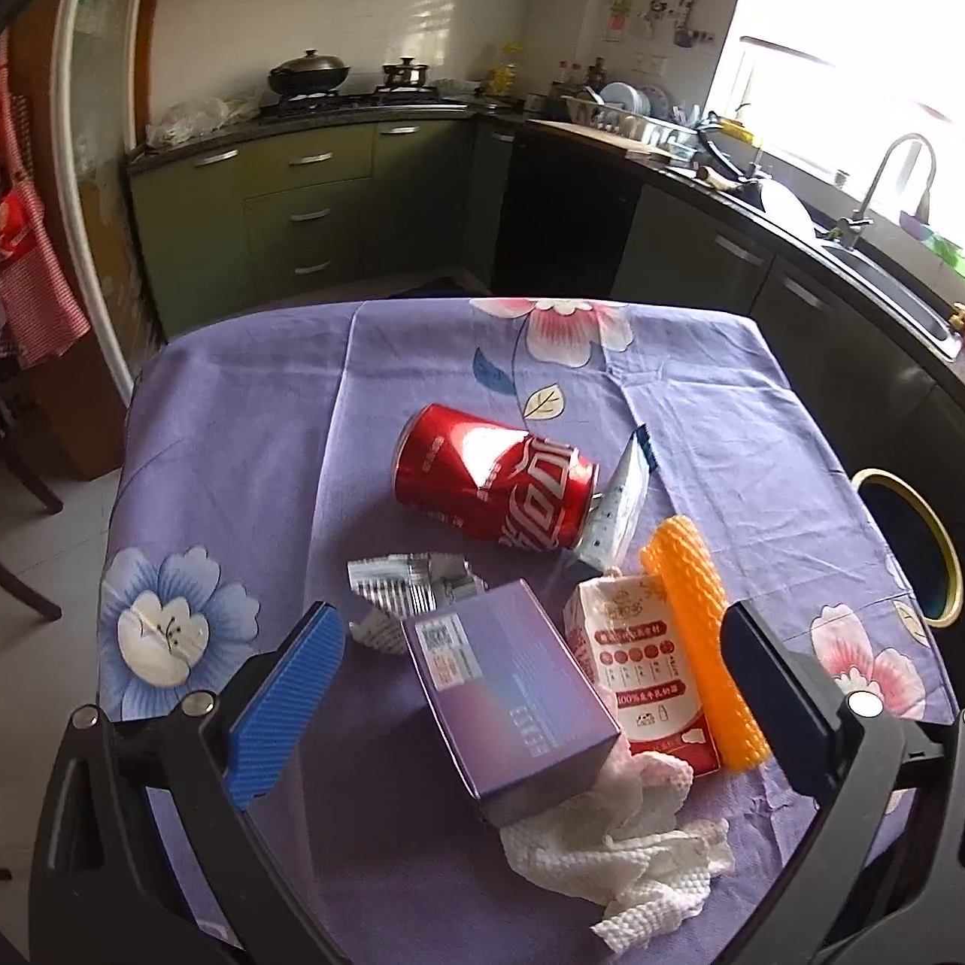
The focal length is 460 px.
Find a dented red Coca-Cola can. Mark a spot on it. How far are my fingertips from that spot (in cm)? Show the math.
Where the fingertips would meet: pixel (530, 600), depth: about 13.1 cm
Dented red Coca-Cola can: pixel (503, 484), depth: about 23.9 cm
Forward = object depth - fingertip depth = 23.9 - 13.1 = 10.8 cm
Right of the fingertips: about -1.4 cm
Down from the fingertips: about -3.2 cm
Total distance = sqrt(forward^2 + right^2 + down^2) = sqrt(10.8^2 + (-1.4)^2 + (-3.2)^2) = 11.4 cm
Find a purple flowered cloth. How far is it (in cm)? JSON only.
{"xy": [265, 423], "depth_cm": 30.2}
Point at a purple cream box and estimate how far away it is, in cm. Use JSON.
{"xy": [528, 732], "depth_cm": 13.4}
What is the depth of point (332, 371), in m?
0.343
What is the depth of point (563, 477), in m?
0.244
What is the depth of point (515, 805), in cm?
13.9
